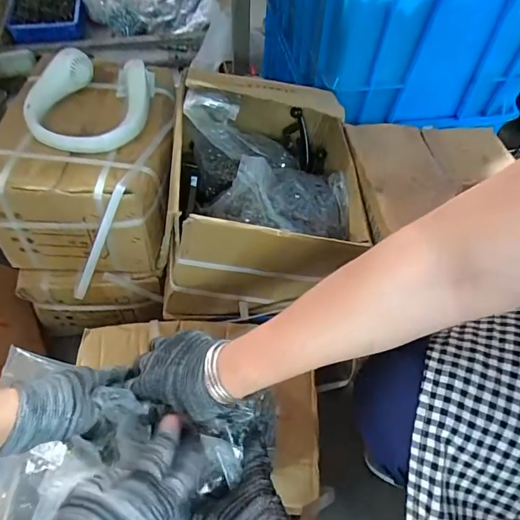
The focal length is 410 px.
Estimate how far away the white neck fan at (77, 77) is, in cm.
61.7
